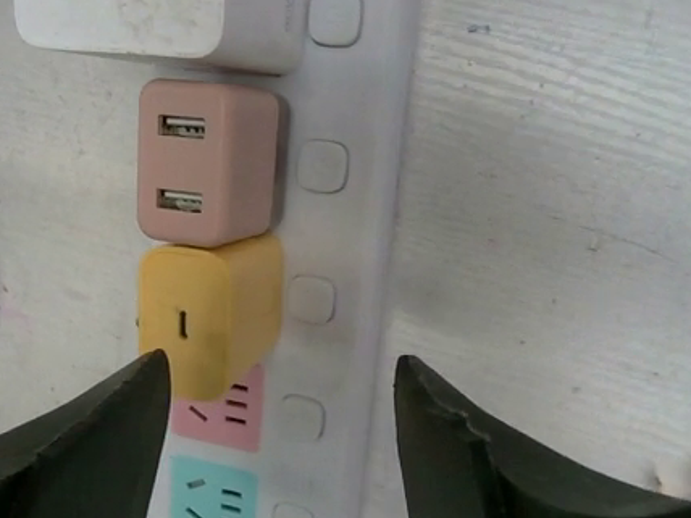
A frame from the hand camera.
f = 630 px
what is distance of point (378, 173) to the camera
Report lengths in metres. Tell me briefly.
The depth of point (378, 173) is 0.190 metres.
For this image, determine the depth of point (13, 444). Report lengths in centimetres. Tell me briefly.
In camera coordinates, point (13, 444) has a depth of 8.8 centimetres.
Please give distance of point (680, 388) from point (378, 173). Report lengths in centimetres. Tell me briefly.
The 3D distance between point (680, 388) and point (378, 173) comes to 12.1 centimetres.
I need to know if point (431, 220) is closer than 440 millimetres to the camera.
yes
